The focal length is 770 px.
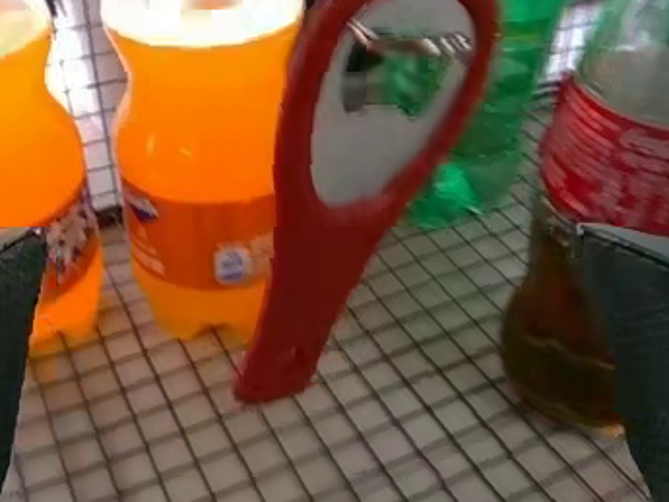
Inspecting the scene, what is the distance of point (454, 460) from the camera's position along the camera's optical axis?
25.0cm

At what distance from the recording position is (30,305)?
0.090 metres

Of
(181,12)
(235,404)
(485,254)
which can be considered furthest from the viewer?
(485,254)

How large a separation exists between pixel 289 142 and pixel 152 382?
12.9 cm

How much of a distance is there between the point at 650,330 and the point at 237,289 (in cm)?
18.5

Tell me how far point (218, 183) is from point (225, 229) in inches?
0.69

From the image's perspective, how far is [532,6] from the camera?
287 millimetres

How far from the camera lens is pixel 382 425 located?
10.16 inches

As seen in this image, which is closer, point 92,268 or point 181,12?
point 181,12

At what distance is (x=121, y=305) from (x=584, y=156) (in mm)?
173

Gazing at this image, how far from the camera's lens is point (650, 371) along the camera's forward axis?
0.290ft

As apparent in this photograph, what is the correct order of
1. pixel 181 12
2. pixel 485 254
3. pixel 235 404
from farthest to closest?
pixel 485 254
pixel 235 404
pixel 181 12

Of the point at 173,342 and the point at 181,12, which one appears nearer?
the point at 181,12

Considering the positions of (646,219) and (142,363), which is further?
(142,363)

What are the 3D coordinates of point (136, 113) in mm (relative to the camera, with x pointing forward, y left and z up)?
(232, 61, 43)

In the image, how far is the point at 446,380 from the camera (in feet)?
0.897

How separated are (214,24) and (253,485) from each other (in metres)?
0.137

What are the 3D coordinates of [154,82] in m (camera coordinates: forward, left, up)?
(0.217, 0.052, 0.049)

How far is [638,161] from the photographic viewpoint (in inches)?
8.14

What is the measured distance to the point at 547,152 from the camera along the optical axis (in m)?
0.241

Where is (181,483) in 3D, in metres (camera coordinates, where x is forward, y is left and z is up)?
(0.235, 0.047, -0.070)

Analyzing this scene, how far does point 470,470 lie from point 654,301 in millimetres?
171

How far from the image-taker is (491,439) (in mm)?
257
